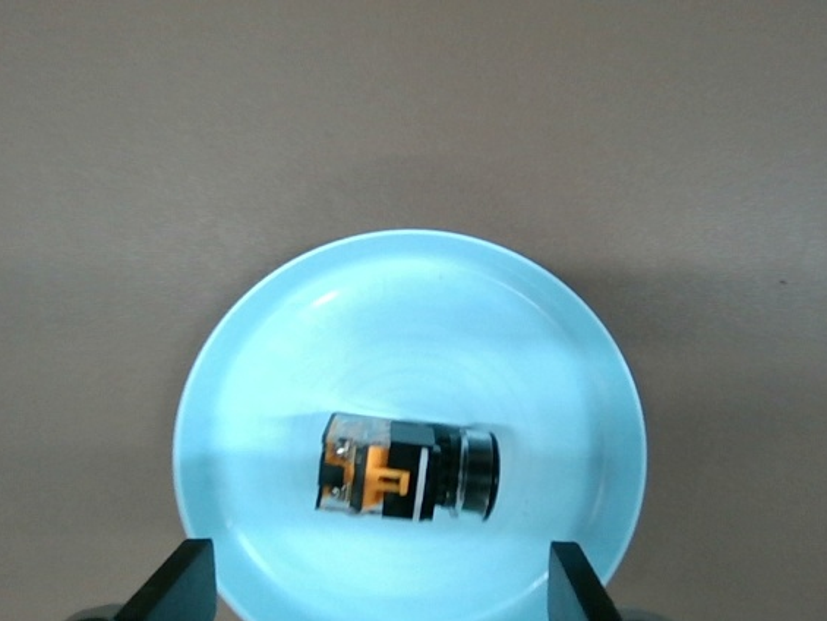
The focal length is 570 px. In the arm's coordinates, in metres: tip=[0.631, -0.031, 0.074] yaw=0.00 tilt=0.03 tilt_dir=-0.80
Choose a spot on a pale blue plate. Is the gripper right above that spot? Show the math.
Pale blue plate: pixel (410, 322)
Spot straight below the gripper: (387, 514)
Offset right in the image ≈ 0.010 m
Offset up in the image ≈ 0.069 m
Image right, in the arm's axes = (cos(yaw), sin(yaw)) = (cos(0.00), sin(0.00)) = (1.000, 0.000)
Image up, in the arm's axes = (-sin(yaw), cos(yaw)) = (0.000, 1.000)
Move = offset right * image right + offset up * image up = 0.010 * (1.000, 0.000) + 0.069 * (0.000, 1.000) = (0.010, 0.069) m
New position = tip + move = (0.631, -0.031) + (0.010, 0.069) = (0.641, 0.038) m
Distance to move = sqrt(0.010^2 + 0.069^2) = 0.070 m
Lined up (within 0.02 m)? 0.070 >= 0.02, so no
